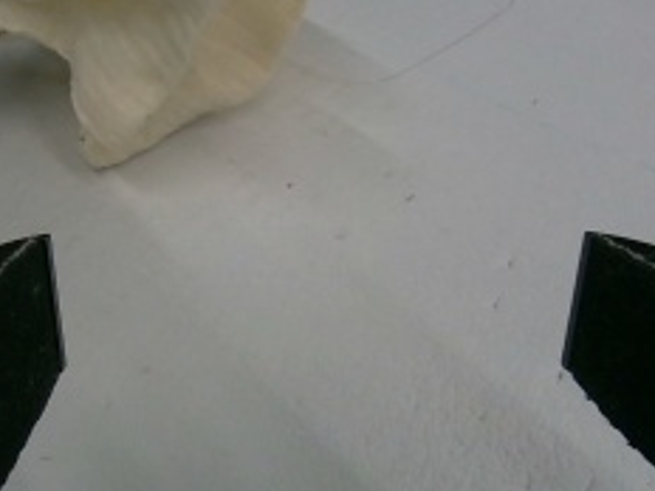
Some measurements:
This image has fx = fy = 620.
What's the range from the camera to the cloth located at <173, 18>?
A) 8.4 in B) 16.8 in C) 4.2 in
=> A
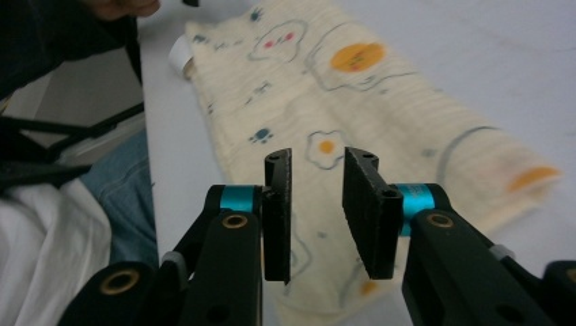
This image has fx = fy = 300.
What's the range from the camera to the cloth located at <381, 101>?
A) 3.9 in B) 7.7 in C) 2.0 in
=> B
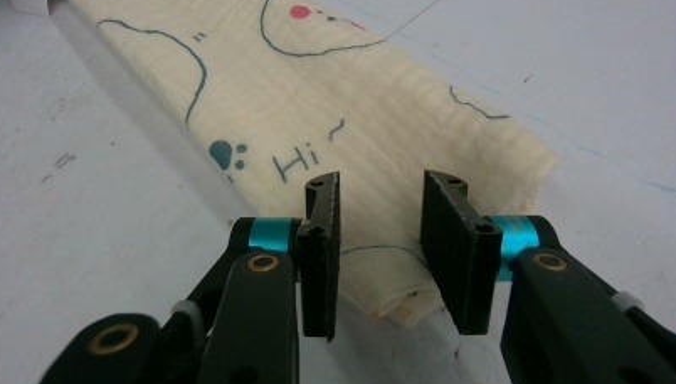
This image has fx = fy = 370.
What's the range from the camera to the point at <98, 218>?
A) 5.4 in B) 3.4 in C) 1.3 in D) 2.1 in
=> A
